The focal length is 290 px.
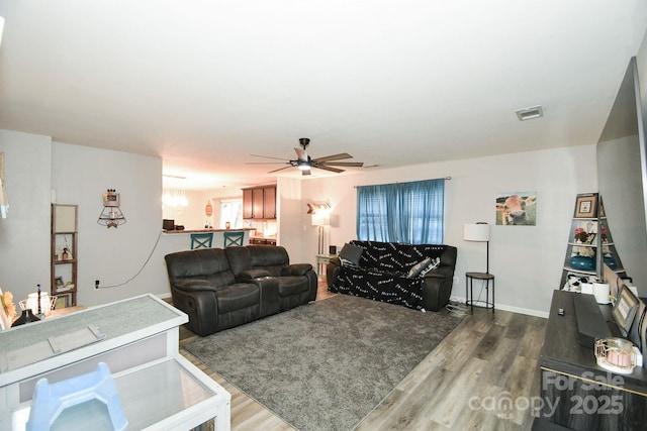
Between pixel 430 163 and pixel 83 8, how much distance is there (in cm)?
499

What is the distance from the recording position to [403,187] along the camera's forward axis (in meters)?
5.62

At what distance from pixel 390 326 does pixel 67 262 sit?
14.7 feet

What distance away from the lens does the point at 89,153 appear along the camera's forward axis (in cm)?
432

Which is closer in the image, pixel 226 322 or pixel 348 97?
pixel 348 97

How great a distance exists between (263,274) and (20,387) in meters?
3.51

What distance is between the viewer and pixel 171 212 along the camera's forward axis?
32.6 feet

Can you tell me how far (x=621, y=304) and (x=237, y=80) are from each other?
316 cm

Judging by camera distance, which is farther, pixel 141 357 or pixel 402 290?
pixel 402 290

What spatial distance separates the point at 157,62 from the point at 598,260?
489cm

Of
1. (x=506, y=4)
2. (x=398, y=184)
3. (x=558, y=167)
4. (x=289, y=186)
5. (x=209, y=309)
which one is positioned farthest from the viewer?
(x=289, y=186)

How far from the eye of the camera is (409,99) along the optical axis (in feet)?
8.20

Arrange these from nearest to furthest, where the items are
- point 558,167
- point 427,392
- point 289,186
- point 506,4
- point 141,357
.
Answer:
point 141,357
point 506,4
point 427,392
point 558,167
point 289,186

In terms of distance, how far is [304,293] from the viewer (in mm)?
4605

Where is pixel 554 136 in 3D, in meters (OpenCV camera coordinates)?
(2.83, -0.97, 3.54)

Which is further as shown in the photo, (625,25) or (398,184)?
(398,184)

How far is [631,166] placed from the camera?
1791mm

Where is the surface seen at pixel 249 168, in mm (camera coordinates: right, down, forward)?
(-1451, -928, 5648)

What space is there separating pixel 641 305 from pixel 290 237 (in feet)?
20.5

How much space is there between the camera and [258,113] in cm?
282

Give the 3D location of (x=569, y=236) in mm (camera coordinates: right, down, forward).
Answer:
(3398, 293, 3994)

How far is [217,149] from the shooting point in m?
4.25

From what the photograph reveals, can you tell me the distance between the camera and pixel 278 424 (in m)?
2.03
